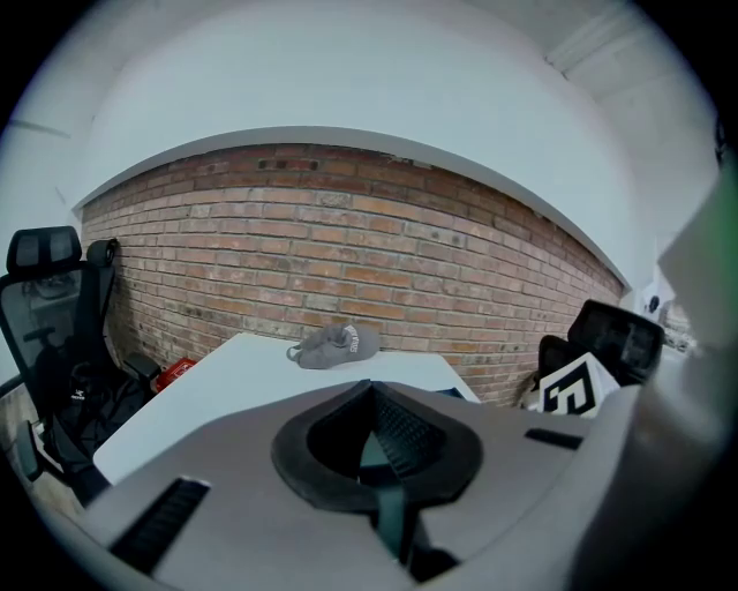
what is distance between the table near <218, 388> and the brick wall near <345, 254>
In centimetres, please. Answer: 51.8
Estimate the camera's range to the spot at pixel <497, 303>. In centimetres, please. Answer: 64.4
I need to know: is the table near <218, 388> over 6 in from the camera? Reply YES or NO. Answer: YES
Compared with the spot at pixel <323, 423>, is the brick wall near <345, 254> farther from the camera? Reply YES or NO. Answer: YES
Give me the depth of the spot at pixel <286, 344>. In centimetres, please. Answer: 57.5
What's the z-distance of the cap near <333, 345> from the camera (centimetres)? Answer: 46.8
